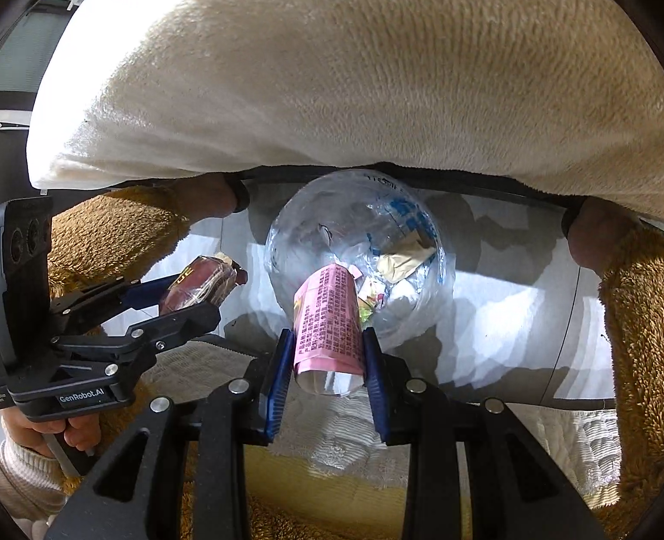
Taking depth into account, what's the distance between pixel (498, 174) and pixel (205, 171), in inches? around 8.7 in
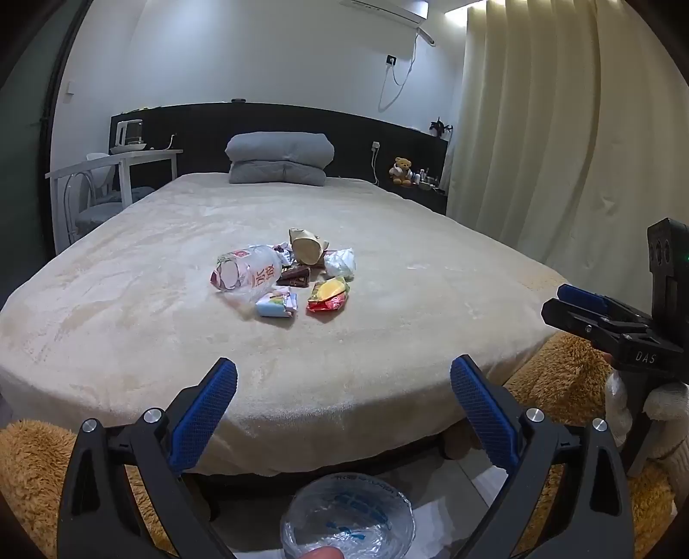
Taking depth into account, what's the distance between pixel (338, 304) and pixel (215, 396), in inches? around 10.4 in
